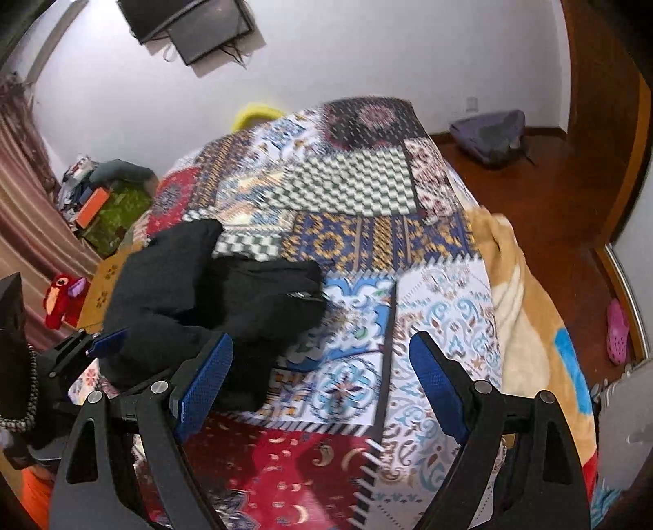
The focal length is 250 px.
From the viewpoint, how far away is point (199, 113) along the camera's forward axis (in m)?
1.134

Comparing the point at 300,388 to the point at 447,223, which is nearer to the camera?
the point at 300,388

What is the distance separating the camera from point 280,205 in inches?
16.74

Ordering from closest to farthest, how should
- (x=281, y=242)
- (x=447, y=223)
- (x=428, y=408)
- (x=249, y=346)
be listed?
(x=428, y=408) < (x=249, y=346) < (x=447, y=223) < (x=281, y=242)

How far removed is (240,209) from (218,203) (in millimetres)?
162

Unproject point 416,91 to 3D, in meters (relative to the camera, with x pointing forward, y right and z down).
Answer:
(1.044, 0.537, -0.980)

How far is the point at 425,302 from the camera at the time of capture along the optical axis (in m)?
0.218

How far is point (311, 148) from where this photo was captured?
53.4cm

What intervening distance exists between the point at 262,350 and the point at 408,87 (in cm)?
144.2

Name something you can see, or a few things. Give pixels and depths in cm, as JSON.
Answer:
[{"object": "bed", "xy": [441, 294], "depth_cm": 21.6}, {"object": "tan plush blanket", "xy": [527, 326], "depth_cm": 18.2}]

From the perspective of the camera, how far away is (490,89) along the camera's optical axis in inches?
36.56

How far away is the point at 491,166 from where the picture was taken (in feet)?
3.362

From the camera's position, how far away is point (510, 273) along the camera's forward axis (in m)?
0.215

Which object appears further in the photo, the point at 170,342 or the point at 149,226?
the point at 149,226

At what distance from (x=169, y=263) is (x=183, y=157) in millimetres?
595

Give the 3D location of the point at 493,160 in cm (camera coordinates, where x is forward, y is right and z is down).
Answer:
(95.3, 87.8, -55.0)

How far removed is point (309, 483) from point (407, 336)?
0.142m

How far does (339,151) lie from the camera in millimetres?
512
